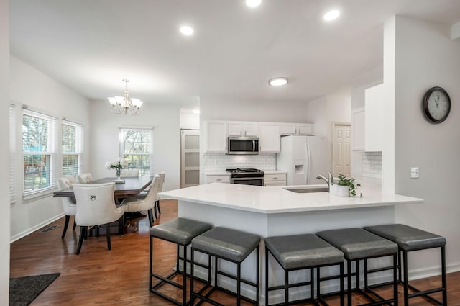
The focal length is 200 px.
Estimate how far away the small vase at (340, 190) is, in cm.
195.7
